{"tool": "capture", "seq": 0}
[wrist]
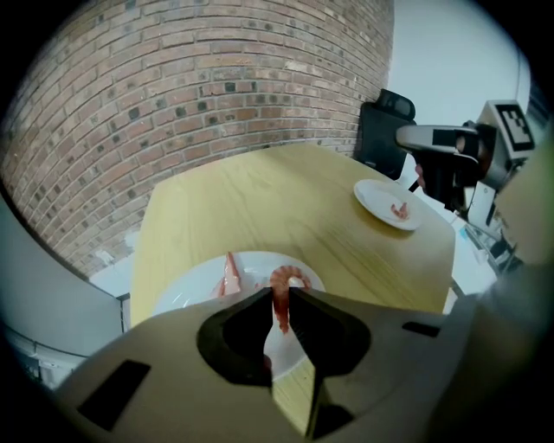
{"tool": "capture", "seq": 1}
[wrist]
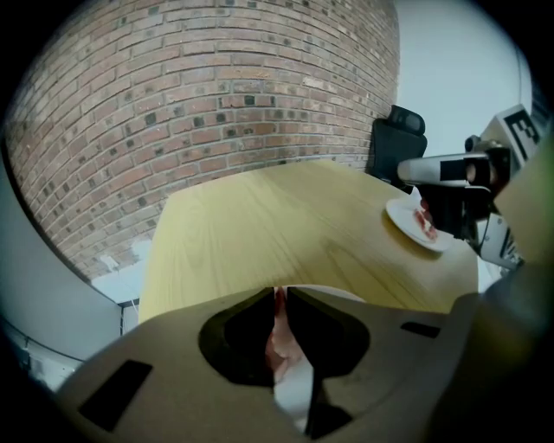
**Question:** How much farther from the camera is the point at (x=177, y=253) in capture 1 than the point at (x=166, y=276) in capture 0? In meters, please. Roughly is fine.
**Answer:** 0.03 m

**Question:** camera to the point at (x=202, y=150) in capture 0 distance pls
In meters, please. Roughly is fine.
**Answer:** 0.48 m

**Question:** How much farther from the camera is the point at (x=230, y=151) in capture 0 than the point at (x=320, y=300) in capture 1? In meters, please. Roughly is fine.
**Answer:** 0.47 m

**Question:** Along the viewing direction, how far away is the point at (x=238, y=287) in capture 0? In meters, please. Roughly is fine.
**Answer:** 0.12 m

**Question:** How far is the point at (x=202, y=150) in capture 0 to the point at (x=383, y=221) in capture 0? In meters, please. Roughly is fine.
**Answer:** 0.66 m

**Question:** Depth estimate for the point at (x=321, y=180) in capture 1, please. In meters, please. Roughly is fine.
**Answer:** 0.33 m

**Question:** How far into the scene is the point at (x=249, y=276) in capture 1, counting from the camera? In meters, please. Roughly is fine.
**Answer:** 0.14 m

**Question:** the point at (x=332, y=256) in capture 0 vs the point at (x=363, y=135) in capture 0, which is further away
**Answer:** the point at (x=363, y=135) in capture 0

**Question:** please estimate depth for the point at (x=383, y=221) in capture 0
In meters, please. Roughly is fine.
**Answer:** 0.18 m

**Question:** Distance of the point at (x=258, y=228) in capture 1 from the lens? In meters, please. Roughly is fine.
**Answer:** 0.20 m

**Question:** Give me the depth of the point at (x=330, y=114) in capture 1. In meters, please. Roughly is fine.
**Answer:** 0.57 m

